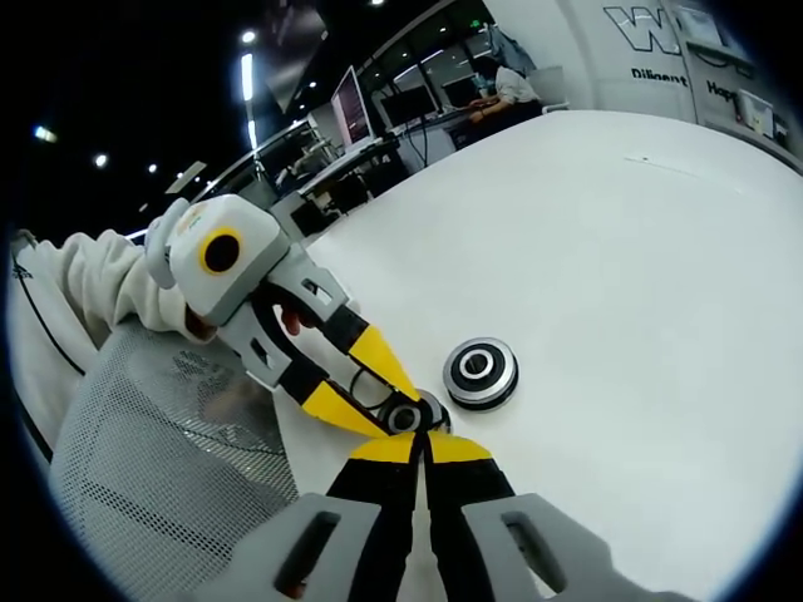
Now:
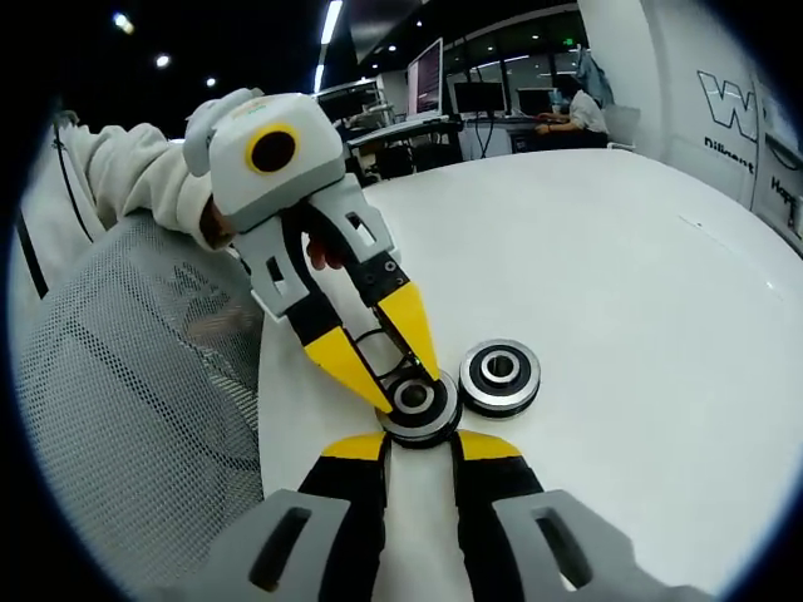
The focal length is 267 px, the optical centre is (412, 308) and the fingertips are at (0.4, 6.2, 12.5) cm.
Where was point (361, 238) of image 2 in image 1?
[320, 300]
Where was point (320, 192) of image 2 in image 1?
[274, 269]
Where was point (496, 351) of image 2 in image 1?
[470, 352]
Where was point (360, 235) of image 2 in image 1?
[318, 296]
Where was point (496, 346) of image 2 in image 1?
[470, 347]
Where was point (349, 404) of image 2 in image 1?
[355, 441]
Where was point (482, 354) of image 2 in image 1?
[459, 357]
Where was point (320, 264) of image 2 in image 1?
[295, 329]
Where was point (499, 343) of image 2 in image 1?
[472, 343]
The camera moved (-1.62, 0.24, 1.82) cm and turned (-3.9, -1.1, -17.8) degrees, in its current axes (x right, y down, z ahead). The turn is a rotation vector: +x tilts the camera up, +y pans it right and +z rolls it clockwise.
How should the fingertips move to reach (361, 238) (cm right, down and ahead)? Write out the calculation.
In image 1: (320, 300)
Lens distortion: too large to triangulate
Depth ~ 13.5 cm
Right of the camera ~ -2.6 cm
Down from the camera ~ -3.7 cm
Offset = (right, down, depth) - fingertips = (-2.6, -3.7, 13.5) - (0.4, 6.2, 12.5) = (-3.0, -9.9, 1.0) cm
Is that point where the fingertips would close? no
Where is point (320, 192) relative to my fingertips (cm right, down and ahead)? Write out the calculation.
In image 1: (274, 269)
Lens distortion: too large to triangulate
Depth ~ 13.1 cm
Right of the camera ~ -5.1 cm
Down from the camera ~ -6.4 cm
Offset = (right, down, depth) - fingertips = (-5.1, -6.4, 13.1) - (0.4, 6.2, 12.5) = (-5.5, -12.6, 0.6) cm
Is that point where the fingertips would close? no
